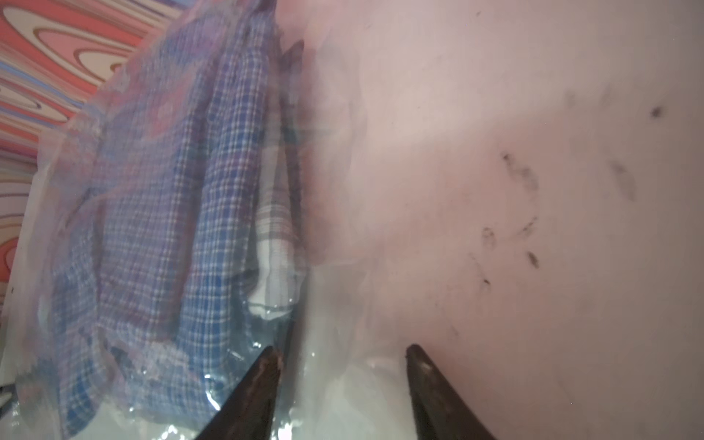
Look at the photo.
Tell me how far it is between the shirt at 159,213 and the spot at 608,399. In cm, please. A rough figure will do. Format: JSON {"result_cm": 20}
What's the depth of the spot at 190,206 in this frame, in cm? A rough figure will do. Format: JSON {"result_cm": 14}
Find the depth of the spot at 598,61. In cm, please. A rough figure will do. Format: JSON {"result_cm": 9}
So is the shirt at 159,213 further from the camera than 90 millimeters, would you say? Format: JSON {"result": true}
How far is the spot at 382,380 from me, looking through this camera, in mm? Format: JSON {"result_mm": 105}
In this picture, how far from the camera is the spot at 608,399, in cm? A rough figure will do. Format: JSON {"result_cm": 7}
